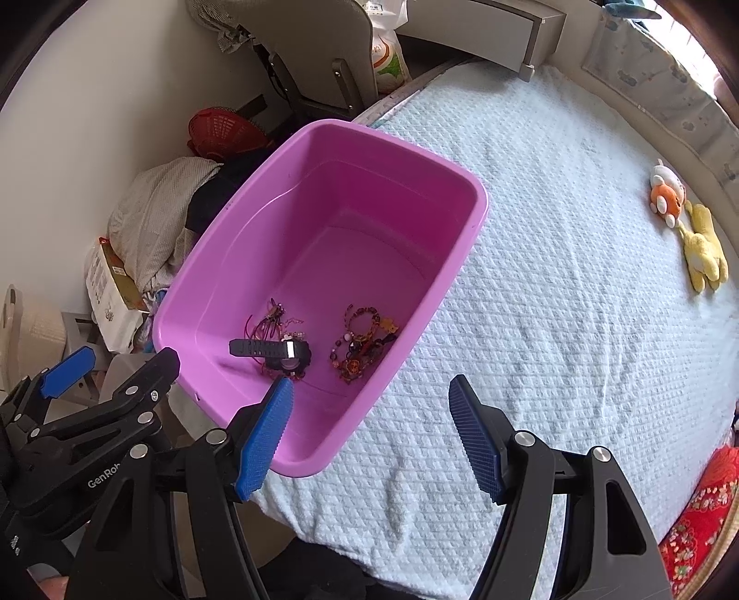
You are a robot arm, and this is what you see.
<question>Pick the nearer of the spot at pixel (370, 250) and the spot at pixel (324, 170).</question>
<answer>spot at pixel (324, 170)</answer>
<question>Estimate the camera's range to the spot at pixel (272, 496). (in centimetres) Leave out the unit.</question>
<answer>37.2</answer>
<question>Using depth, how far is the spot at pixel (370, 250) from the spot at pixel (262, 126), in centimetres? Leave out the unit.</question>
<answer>116.3</answer>
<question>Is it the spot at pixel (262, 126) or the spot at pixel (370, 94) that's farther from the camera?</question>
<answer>spot at pixel (262, 126)</answer>
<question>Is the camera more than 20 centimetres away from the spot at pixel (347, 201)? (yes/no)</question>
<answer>yes</answer>
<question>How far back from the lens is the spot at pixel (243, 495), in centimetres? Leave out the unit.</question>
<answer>6.5</answer>
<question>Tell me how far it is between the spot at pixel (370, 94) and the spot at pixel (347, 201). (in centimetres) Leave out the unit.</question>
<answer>42.4</answer>
